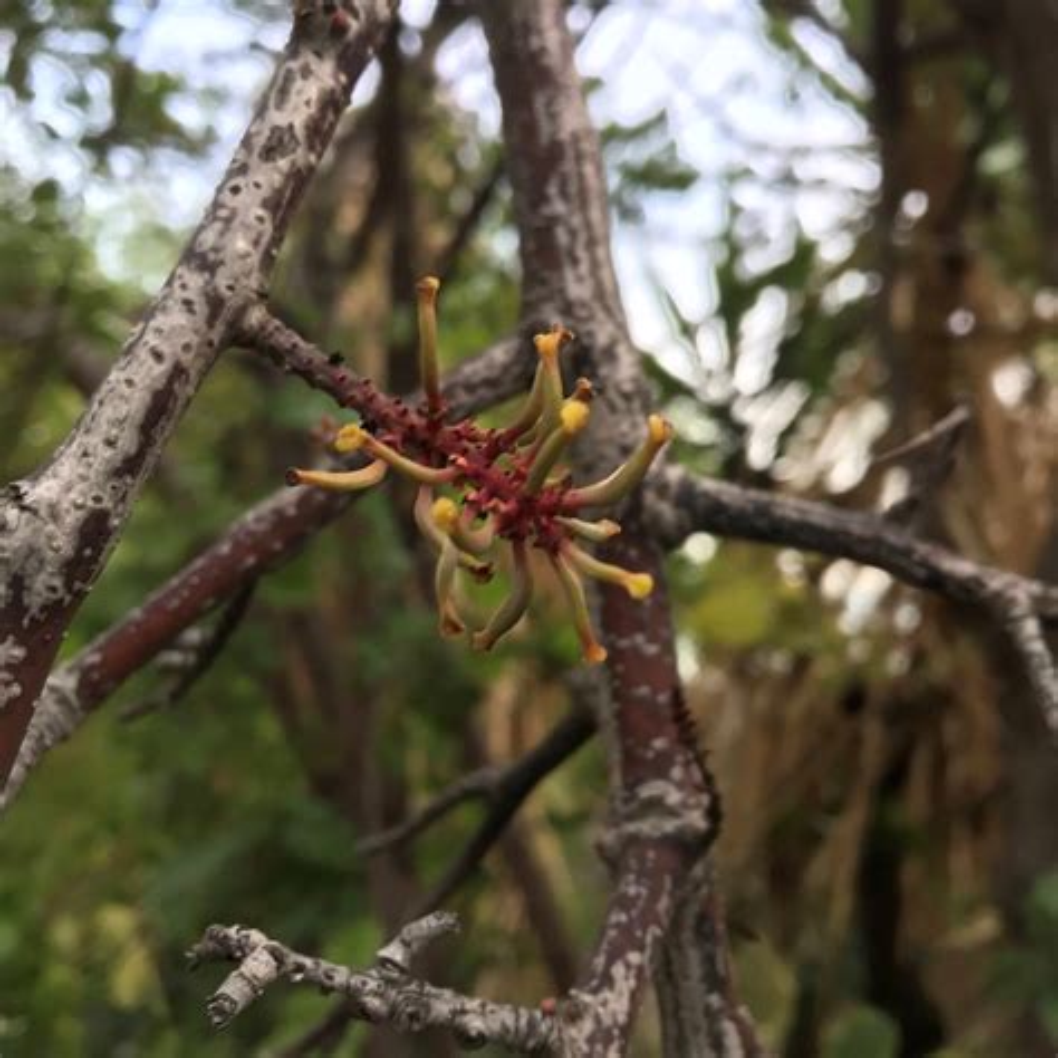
Can you see whether the flower cluster at column 494, row 487 or the knot on branch at column 661, row 818 is farther from the camera? Tell me briefly. -> Probably the knot on branch.
is the twig at column 494, row 784 closer than 400mm to the camera
Answer yes or no. -> no
Checking: how far is the surface at column 65, row 590 from my camera right now in millimeters? Tell me briefly. -> Depth: 399mm.
Tell me the distance from the viewpoint to the surface at column 539, row 271. Measure in millimeters. Tell me briefly. -> The surface at column 539, row 271 sits about 556mm away.
depth from camera for the surface at column 552, row 291
Measure in millimeters. Tell me briefly. -> 552mm.
Not the pixel distance, the real one: how far is the flower cluster at column 494, row 487 from the twig at column 494, row 784 in millimeters? Tell me briefly. -> About 252mm apart.
